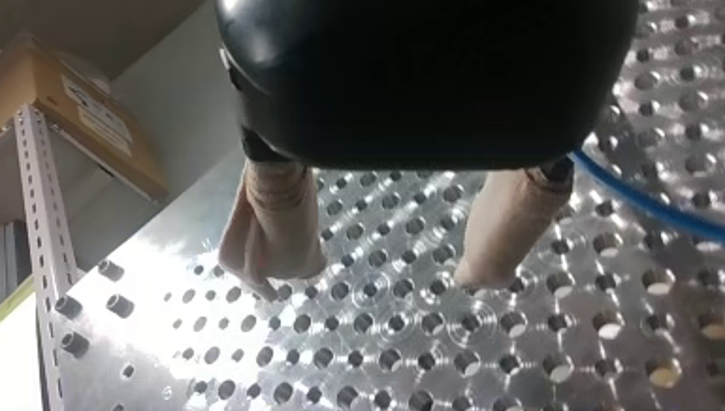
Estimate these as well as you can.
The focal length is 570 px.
> Please identify which of the spot at pixel [72, 10] and the spot at pixel [14, 48] is nearest the camera.
The spot at pixel [14, 48]
> Which one is deeper in the image, the spot at pixel [660, 6] or the spot at pixel [48, 345]?
The spot at pixel [48, 345]
> For the log: distance between the spot at pixel [660, 6] and the spot at pixel [95, 372]?
29.6 cm
> i need the depth for the spot at pixel [95, 372]
27.1 cm
> Find the distance between the spot at pixel [441, 387] and the camera.
18.5 cm
> Kindly provide the distance between the spot at pixel [72, 10] and the spot at pixel [14, 48].
59.3 cm
> Find the depth of the spot at pixel [194, 381].
23.7 cm
> Please compute the straight-line distance between the spot at pixel [194, 381] and the spot at pixel [48, 345].
57.0 cm
